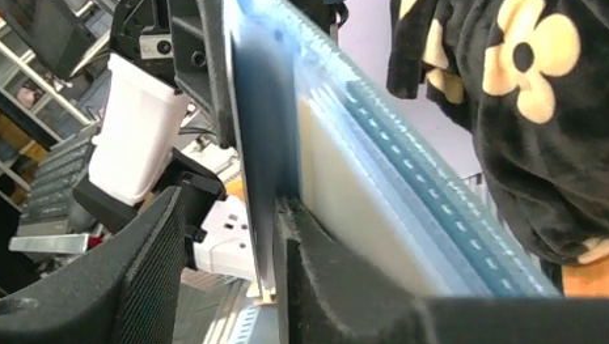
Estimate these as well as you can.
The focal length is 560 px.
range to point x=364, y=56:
0.70 m
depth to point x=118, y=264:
0.09 m
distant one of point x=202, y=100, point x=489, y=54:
point x=489, y=54
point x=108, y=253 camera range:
0.10 m
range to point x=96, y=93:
4.27 m
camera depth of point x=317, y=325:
0.06 m
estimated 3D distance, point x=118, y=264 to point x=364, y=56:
0.64 m
